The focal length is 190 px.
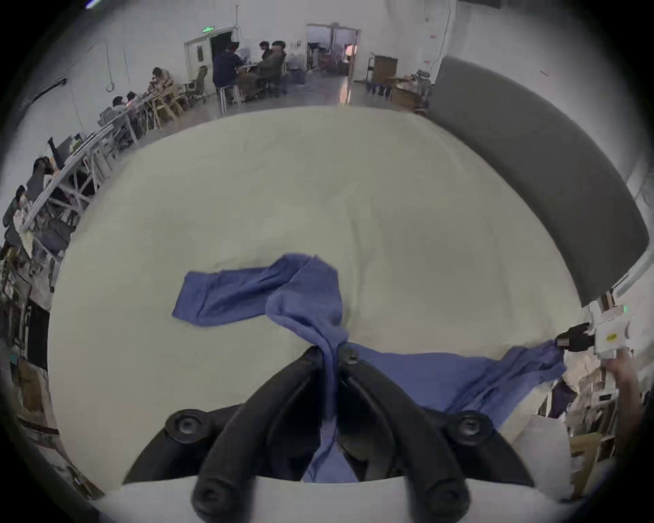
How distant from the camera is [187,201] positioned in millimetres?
385

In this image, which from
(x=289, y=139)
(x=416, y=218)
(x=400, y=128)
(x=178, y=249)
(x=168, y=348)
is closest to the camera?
(x=168, y=348)

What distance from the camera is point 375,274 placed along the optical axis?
0.319m

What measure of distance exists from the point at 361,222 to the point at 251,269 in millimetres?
227

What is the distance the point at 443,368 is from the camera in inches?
6.57

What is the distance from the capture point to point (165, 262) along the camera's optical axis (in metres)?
0.297

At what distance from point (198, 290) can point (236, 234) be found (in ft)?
0.413

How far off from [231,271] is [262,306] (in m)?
0.085

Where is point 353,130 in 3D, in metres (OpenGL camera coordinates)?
(0.104, 0.520, -0.649)

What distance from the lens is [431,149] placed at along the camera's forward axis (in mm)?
643

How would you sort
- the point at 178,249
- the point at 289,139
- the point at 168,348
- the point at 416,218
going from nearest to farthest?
the point at 168,348 → the point at 178,249 → the point at 416,218 → the point at 289,139

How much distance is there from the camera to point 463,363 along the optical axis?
16.8 centimetres

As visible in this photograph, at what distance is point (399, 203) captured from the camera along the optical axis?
422mm

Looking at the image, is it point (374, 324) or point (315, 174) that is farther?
point (315, 174)

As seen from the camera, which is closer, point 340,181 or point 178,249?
point 178,249

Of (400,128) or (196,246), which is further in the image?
(400,128)

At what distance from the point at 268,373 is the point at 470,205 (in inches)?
25.50

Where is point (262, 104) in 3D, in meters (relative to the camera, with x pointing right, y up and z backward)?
(-1.135, 2.766, -2.527)

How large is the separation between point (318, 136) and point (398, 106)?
13.912 feet

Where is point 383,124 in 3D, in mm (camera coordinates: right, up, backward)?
(262, 652, -742)

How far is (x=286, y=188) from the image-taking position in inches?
16.45

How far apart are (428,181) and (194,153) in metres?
0.795

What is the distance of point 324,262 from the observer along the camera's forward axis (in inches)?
12.73
